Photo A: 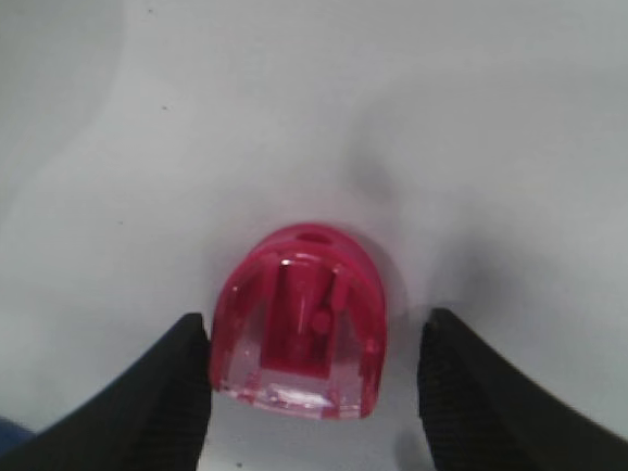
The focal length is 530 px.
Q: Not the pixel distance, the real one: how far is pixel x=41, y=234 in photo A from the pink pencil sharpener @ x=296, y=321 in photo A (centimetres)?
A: 6.9 centimetres
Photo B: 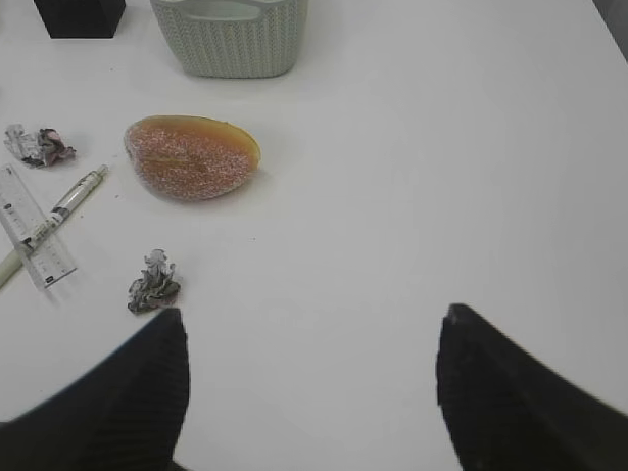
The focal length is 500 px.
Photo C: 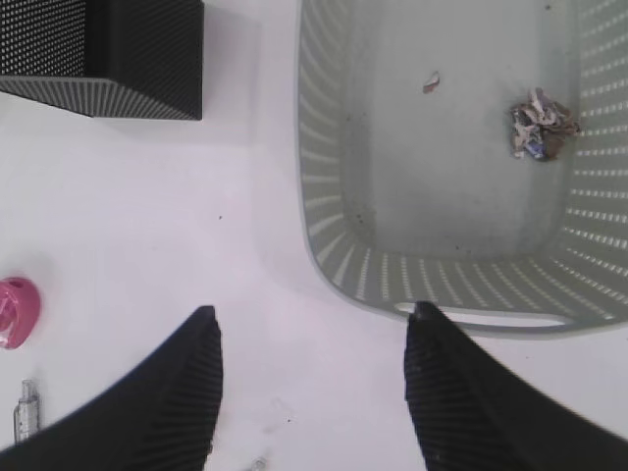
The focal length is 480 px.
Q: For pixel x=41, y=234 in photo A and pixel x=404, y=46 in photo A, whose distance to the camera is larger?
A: pixel x=41, y=234 in photo A
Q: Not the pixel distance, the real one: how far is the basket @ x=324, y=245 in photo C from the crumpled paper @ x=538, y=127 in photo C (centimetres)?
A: 13.2 centimetres
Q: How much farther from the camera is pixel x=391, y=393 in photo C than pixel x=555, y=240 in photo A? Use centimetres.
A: 17.2 centimetres
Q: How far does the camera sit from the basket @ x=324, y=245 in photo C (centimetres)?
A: 21.5 centimetres
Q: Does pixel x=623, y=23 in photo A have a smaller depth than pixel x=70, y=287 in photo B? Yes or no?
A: yes
